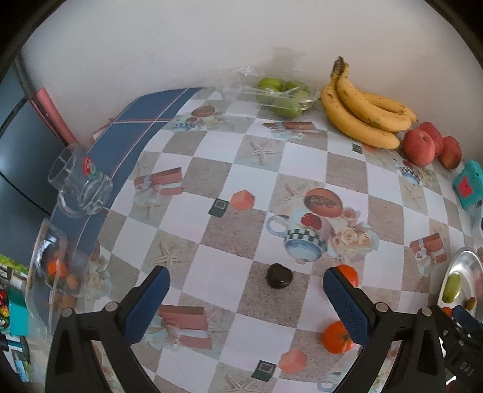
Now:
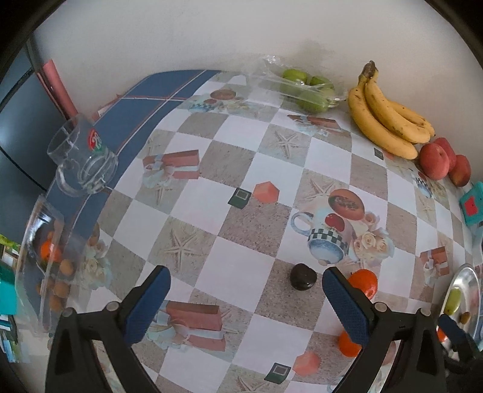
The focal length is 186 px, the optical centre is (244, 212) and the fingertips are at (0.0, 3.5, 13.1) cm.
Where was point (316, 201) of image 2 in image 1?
[291, 203]
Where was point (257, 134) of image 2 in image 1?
[234, 146]
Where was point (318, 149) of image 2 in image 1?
[292, 153]
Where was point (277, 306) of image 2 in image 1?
[257, 305]
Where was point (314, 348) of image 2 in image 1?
[298, 345]
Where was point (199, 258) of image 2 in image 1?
[185, 264]
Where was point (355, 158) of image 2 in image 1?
[331, 156]
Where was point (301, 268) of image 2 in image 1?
[277, 267]
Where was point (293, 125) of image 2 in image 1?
[268, 132]
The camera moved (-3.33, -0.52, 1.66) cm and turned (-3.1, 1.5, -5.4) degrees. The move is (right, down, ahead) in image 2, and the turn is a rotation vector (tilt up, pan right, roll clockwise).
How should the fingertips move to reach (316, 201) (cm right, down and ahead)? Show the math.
Same point in image 1: (291, 203)
Lens distortion: too large to triangulate
Depth ≈ 21.6 cm
Right of the camera ≈ 8.9 cm
Down from the camera ≈ -1.4 cm
From the fingertips = (right, down, depth) - fingertips = (8.9, -1.4, 21.6) - (0.0, 3.5, 13.1) = (8.9, -4.9, 8.5) cm
Between the fingers? no
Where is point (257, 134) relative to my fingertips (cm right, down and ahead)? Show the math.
Same point in image 1: (234, 146)
Lens distortion: too large to triangulate
Depth ≈ 25.9 cm
Right of the camera ≈ 2.0 cm
Down from the camera ≈ -11.6 cm
From the fingertips = (right, down, depth) - fingertips = (2.0, -11.6, 25.9) - (0.0, 3.5, 13.1) = (2.0, -15.1, 12.8) cm
Between the fingers? no
